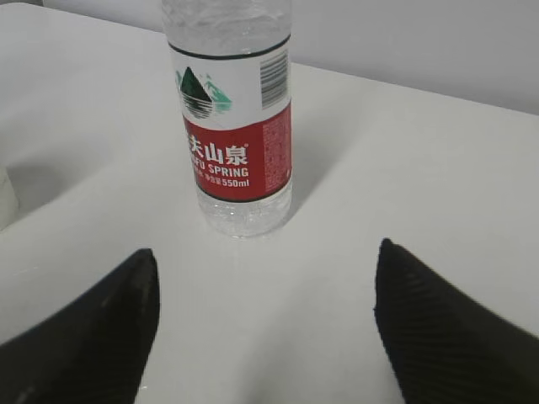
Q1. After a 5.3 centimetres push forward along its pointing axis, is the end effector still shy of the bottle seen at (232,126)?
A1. yes

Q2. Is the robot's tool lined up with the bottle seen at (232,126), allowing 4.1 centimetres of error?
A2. yes

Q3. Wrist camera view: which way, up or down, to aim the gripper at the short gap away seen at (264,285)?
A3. Shift down, then it points at the short gap away seen at (264,285).

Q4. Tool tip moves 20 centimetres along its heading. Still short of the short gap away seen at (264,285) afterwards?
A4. no

